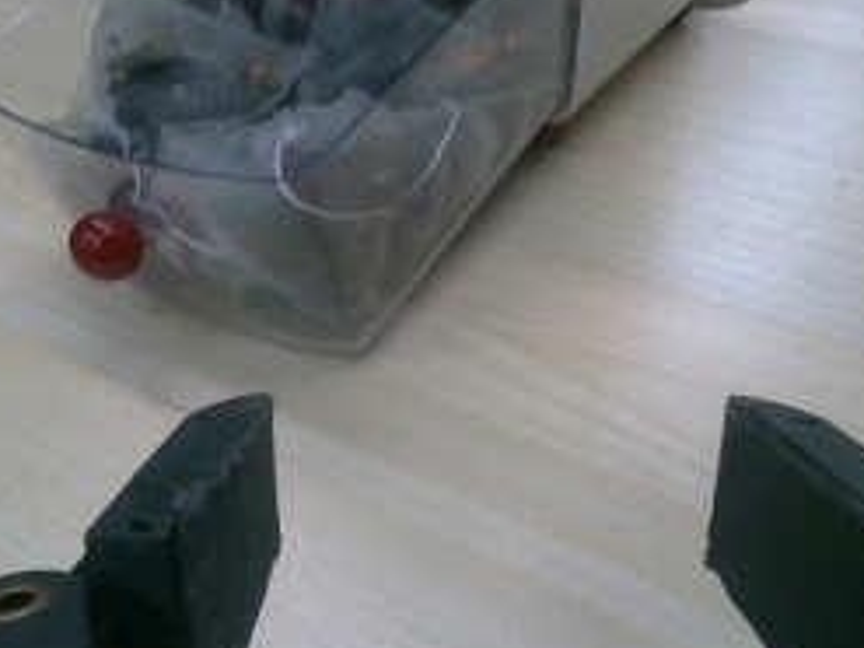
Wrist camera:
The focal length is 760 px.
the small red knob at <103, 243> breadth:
1.6 cm
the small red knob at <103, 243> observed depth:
18.4 cm
